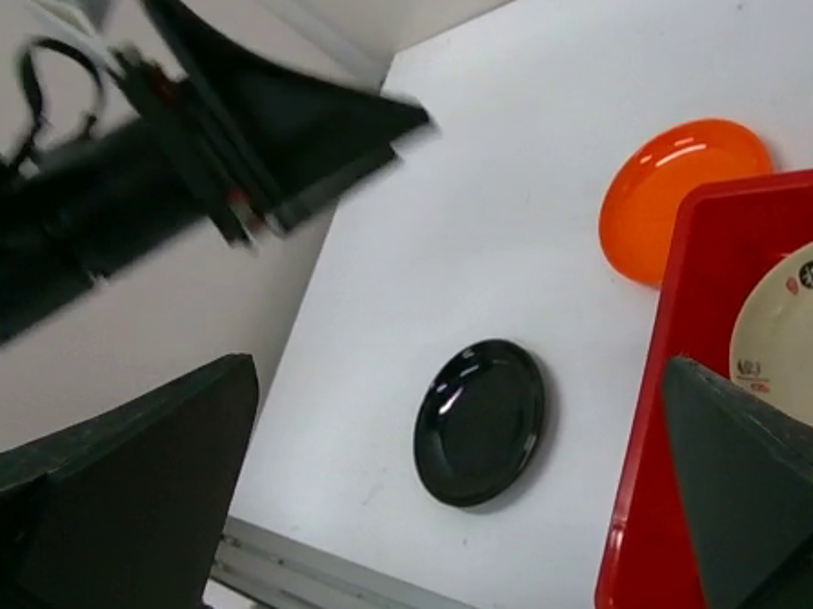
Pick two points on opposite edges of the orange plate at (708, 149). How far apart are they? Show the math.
Real size ~ 14.9 cm
Edge pixels: (609, 259), (739, 124)
Size in pixels = sqrt((739 - 609)**2 + (259 - 124)**2) = 187 px
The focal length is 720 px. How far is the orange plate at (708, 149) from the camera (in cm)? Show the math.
Distance from the camera = focal length * real size / size in pixels = 720 * 14.9 / 187 = 57.4 cm
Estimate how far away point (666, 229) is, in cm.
58.3
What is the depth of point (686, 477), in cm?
13.0
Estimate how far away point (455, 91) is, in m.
0.915
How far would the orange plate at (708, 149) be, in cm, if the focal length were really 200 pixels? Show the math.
Distance from the camera = focal length * real size / size in pixels = 200 * 14.9 / 187 = 15.9 cm
